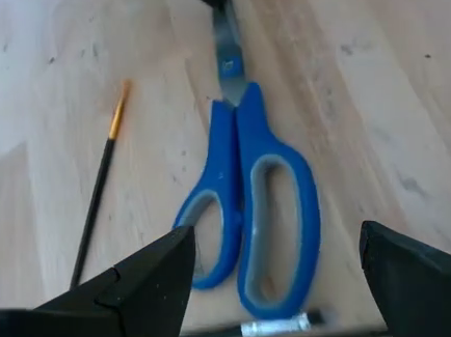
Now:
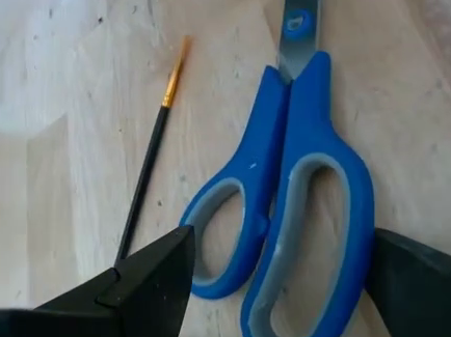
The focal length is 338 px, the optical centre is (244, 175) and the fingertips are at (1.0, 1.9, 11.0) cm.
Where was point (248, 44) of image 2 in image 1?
[176, 89]
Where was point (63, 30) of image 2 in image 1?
[17, 66]
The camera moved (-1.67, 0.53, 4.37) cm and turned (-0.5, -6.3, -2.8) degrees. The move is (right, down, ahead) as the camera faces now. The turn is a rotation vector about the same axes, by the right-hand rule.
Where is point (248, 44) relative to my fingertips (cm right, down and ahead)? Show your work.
Match in image 1: (176, 89)
Lens distortion: small
Corrected for the turn = (176, 89) rotated by (0.5, 6.3, 2.8) degrees = (218, 85)
Shift in y = 85 - 44 = 41 px
Pixels from centre = 85 - 175 = -90 px
Depth = (focal length × move down - pixels from centre × move ahead) / shift = (338 × 0.53 - (-90) × 4.37) / 41 = (179.14 - (-393.3)) / 41 = 572.44 / 41 = 14.0 cm
Right of the camera = (x - centre x) × depth / focal length = (248 - 244) × 14.0 / 338 = 0.2 cm
Down from the camera = (y - centre y) × depth / focal length = (44 - 175) × 14.0 / 338 = -5.4 cm
From the fingertips = (right, down, depth) - fingertips = (0.2, -5.4, 14.0) - (1.0, 1.9, 11.0) = (-0.8, -7.3, 3.0) cm
Between the fingers? no
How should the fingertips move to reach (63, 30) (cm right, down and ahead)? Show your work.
Match in image 1: (17, 66)
Lens distortion: small
Corrected for the turn = (17, 66) rotated by (0.5, 6.3, 2.8) degrees = (72, 60)
Shift in y = 60 - 30 = 30 px
Pixels from centre = 60 - 175 = -115 px
Depth = (focal length × move down - pixels from centre × move ahead) / shift = (338 × 0.53 - (-115) × 4.37) / 30 = (179.14 - (-502.55)) / 30 = 681.69 / 30 = 22.7 cm
Right of the camera ≈ -12.3 cm
Down from the camera ≈ -9.9 cm
From the fingertips = (right, down, depth) - fingertips = (-12.3, -9.9, 22.7) - (1.0, 1.9, 11.0) = (-13.3, -11.8, 11.7) cm
Between the fingers? no
